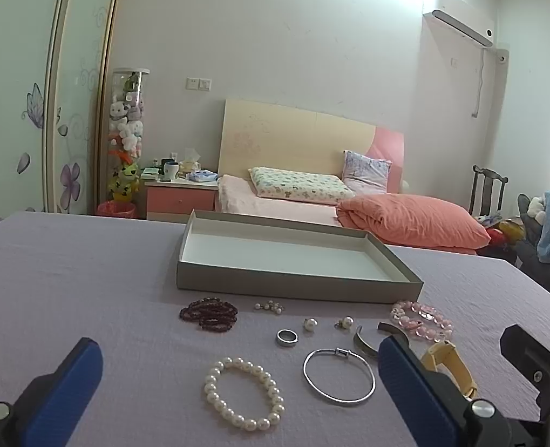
Under 5 m from the camera, the point at x=337, y=99? Yes or no?
yes

Measure the straight-line distance from the point at x=464, y=109 to the lavender counter at x=28, y=285. Answer in metres.
3.40

Seen from the camera, which is farther off, the point at x=489, y=112 or the lavender counter at x=28, y=285?
point at x=489, y=112

I want to know how far the point at x=298, y=8 is from the camera. Answer in metres.
2.11

Does the point at x=276, y=0 fall at a range of less than 0.9 m from the camera? Yes or no?
no

